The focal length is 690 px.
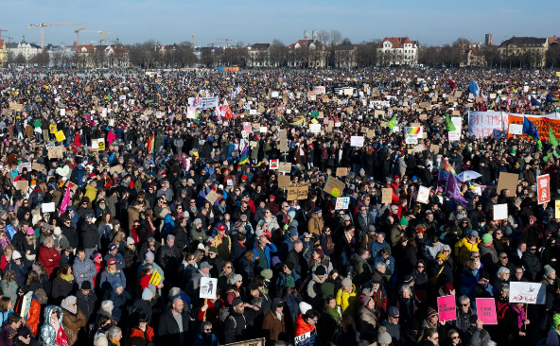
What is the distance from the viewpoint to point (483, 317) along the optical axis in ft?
23.3

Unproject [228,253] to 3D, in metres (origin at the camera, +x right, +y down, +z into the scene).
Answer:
(-0.68, 1.06, 9.04)

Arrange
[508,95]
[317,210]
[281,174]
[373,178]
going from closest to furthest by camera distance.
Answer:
1. [317,210]
2. [281,174]
3. [373,178]
4. [508,95]

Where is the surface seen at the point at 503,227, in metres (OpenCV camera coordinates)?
(3.36, 0.82, 10.68)

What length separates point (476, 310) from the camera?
7.16 metres

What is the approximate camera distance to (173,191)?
43.1ft

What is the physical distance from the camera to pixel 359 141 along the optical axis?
18.0 meters

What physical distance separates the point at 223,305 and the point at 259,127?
15.5 m

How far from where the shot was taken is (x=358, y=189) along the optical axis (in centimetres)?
1290

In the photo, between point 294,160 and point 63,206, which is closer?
point 63,206

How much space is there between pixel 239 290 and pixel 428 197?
592 cm

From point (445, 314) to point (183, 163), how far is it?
10251mm

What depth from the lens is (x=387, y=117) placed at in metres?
28.6

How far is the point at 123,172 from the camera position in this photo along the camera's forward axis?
544 inches

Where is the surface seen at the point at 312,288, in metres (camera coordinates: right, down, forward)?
(0.35, 1.24, 7.42)

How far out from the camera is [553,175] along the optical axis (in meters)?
14.8

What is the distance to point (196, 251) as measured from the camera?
28.2ft

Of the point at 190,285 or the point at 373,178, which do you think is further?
the point at 373,178

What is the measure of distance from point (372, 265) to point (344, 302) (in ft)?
5.20

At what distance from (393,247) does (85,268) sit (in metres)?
4.27

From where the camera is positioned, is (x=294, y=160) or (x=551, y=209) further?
(x=294, y=160)

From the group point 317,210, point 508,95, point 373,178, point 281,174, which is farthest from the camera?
point 508,95

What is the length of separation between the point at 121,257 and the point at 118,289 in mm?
946
